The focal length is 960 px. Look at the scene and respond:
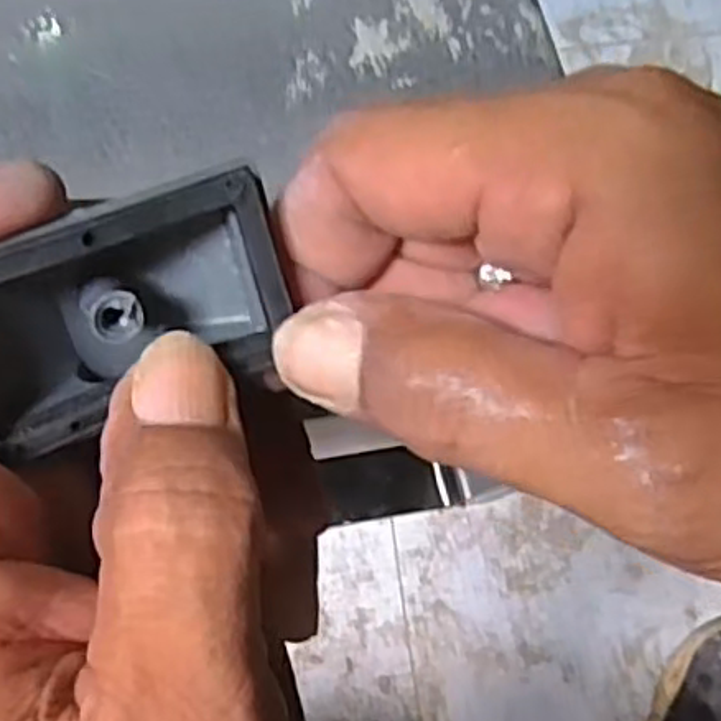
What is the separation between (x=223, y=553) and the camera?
0.142 metres

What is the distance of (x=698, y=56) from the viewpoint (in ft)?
2.317

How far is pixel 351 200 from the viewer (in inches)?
6.31

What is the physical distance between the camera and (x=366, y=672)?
647mm

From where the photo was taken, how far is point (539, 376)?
0.499 feet

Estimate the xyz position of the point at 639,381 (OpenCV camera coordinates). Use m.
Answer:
(0.042, 0.003, 0.149)

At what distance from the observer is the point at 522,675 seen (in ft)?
2.160

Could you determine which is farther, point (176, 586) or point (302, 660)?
point (302, 660)

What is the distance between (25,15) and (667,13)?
1.769ft

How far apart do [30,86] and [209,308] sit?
162mm

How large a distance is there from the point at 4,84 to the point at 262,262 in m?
0.181

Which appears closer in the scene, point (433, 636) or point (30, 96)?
point (30, 96)

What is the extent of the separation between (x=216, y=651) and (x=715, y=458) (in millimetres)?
77

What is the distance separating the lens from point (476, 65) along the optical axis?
1.049ft

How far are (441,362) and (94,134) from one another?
0.606 ft

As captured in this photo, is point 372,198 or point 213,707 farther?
point 372,198

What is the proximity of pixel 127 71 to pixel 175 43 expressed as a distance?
0.019m

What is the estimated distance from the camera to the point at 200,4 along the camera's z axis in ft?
1.035

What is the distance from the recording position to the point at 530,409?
150 mm

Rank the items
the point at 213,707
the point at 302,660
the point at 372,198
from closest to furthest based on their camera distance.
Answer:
the point at 213,707 → the point at 372,198 → the point at 302,660

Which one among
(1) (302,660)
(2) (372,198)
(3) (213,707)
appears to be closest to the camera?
(3) (213,707)

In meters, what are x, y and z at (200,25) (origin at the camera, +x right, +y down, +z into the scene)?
(-0.054, -0.112, 0.313)

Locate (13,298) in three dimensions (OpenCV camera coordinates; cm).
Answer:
(-6.4, -1.1, 17.1)
